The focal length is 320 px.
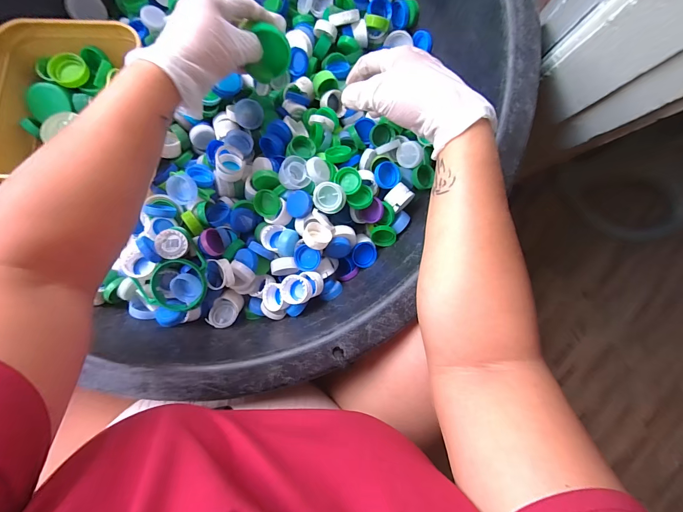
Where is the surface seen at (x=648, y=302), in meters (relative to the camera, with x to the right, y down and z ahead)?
(0.779, 0.119, 0.810)

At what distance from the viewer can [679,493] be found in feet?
2.60

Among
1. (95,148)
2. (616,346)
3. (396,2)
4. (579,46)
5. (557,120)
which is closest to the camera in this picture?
(95,148)

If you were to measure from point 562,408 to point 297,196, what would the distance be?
303mm

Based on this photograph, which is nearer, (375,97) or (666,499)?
(375,97)

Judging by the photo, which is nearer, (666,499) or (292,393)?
(292,393)

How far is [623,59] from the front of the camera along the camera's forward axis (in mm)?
283

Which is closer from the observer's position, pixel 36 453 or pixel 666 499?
pixel 36 453

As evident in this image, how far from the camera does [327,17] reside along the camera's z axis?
433 millimetres

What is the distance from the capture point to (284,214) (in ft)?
1.23

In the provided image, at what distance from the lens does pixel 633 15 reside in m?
0.25

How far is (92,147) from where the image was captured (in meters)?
0.24

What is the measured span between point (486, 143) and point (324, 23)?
0.31m

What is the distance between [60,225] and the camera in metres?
0.22

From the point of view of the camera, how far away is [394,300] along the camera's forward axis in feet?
1.00

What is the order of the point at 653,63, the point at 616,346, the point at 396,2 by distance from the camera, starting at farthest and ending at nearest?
1. the point at 616,346
2. the point at 396,2
3. the point at 653,63

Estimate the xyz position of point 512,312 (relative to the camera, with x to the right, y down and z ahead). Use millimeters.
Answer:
(126, 42, 237)

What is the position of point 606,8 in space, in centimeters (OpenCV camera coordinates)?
(21.6, -20.1, 26.6)

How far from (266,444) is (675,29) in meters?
0.42

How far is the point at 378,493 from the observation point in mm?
198

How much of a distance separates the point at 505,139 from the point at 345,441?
301 millimetres

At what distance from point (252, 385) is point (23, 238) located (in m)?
0.20

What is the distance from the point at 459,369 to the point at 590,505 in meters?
0.10
